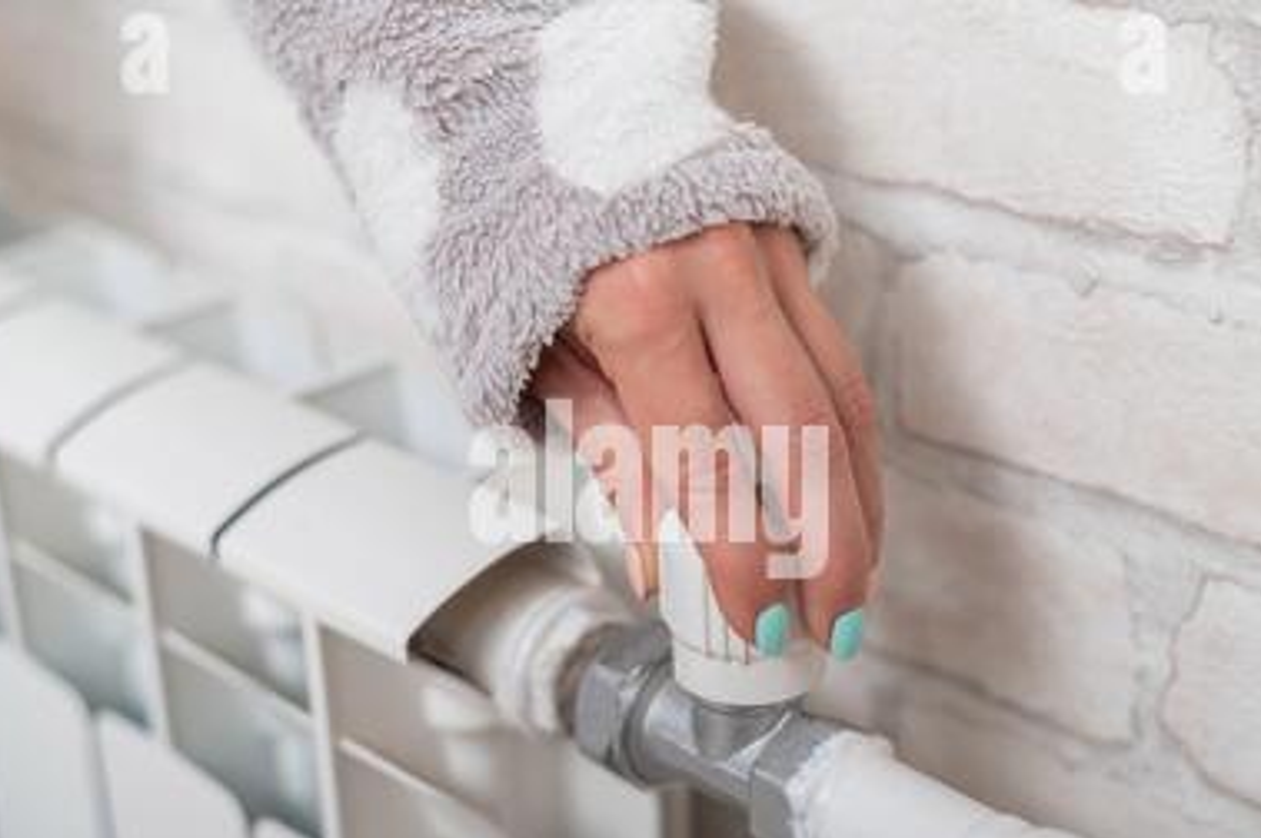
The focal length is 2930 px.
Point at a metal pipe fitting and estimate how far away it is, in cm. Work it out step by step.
Pixel: (697, 736)
Opposite edges: (583, 676), (796, 789)
Span in pixels = sqrt((796 - 583)^2 + (789 - 676)^2) = 241 px
Physical span: about 5.1 cm
Depth = focal length * physical span / span in pixels = 2930 * 5.1 / 241 = 62.0 cm
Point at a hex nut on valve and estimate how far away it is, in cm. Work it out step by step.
Pixel: (617, 693)
Opposite edges: (593, 759), (650, 623)
Span in pixels = sqrt((650 - 593)^2 + (759 - 623)^2) = 147 px
Physical span: about 3.2 cm
Depth = focal length * physical span / span in pixels = 2930 * 3.2 / 147 = 63.8 cm
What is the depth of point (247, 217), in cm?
83.5
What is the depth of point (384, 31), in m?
0.580
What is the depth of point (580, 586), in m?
0.658
